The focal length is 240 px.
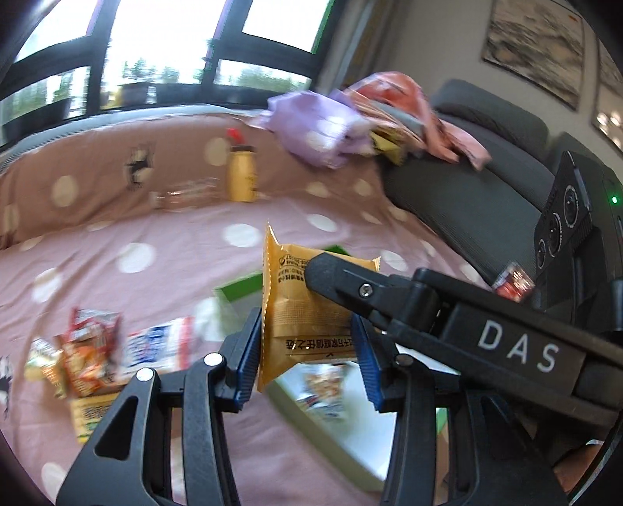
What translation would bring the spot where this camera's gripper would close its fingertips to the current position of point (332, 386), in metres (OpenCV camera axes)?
(0.020, 0.093, 0.077)

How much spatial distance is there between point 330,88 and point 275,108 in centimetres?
82.8

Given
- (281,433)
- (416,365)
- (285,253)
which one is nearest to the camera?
(416,365)

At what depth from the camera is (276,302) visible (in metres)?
0.102

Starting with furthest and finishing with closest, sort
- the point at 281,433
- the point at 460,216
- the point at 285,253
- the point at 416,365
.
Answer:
1. the point at 460,216
2. the point at 281,433
3. the point at 285,253
4. the point at 416,365

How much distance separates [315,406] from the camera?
0.191m

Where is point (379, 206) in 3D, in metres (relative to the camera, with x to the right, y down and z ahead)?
(0.217, -0.157, 0.744)

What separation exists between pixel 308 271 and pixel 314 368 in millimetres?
159

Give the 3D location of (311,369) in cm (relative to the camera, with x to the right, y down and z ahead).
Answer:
(-0.1, 11.6, 22.2)

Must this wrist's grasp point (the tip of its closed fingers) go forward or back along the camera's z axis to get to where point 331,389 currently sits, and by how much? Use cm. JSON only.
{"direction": "forward", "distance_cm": 7.4}

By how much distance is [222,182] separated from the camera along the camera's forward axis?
1.686ft

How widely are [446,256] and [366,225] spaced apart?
0.271 metres

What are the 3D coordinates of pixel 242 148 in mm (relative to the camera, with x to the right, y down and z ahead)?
(-161, -246, 498)

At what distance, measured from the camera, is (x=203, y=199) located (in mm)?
478

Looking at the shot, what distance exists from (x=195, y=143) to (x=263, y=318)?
51.5 cm

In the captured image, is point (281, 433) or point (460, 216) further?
point (460, 216)

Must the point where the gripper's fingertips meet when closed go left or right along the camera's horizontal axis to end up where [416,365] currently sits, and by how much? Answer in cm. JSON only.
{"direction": "right", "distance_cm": 3.5}

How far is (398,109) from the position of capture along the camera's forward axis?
0.667m

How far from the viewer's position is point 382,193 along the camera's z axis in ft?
2.645

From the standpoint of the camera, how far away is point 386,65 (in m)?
1.005

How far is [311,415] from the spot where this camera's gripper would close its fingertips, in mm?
96

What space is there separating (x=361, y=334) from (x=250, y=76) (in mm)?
1371

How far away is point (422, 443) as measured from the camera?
39 millimetres

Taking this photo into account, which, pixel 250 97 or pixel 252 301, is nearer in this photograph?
pixel 252 301

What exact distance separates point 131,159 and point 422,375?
0.575m

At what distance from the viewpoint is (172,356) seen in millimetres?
166

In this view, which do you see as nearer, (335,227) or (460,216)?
(335,227)
